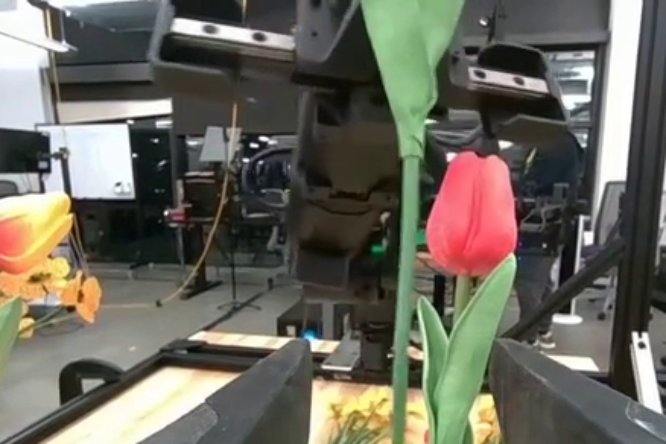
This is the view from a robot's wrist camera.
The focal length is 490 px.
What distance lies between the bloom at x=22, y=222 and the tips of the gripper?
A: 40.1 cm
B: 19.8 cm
B: 19.8 cm
